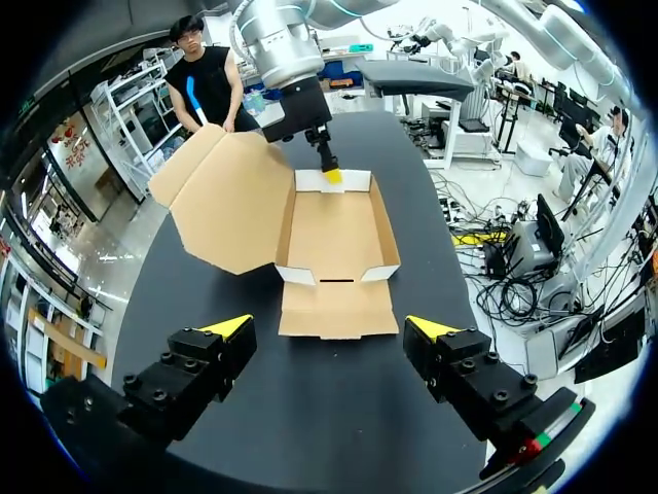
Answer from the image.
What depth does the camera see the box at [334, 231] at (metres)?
0.340 m

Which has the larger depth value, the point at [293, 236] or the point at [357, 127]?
the point at [357, 127]

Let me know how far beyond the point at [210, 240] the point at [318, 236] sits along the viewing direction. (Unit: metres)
0.136 m

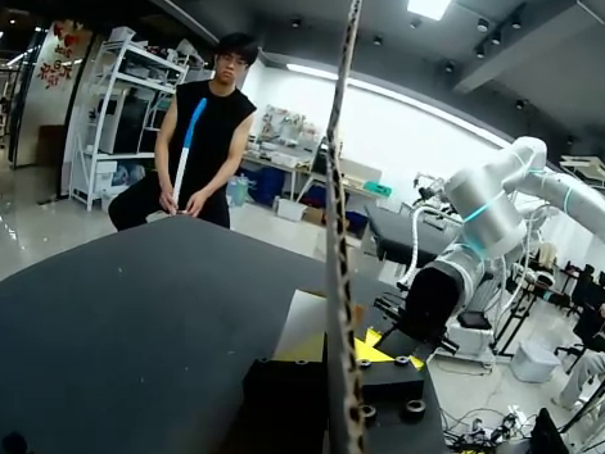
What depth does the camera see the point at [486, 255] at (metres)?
0.405 m

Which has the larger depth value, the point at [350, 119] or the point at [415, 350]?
the point at [350, 119]

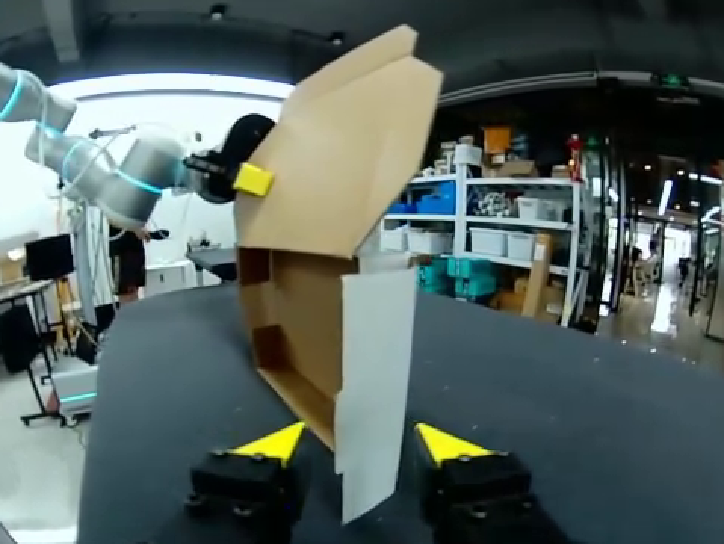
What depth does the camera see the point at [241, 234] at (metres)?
0.286 m

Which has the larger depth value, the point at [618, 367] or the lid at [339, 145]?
the point at [618, 367]

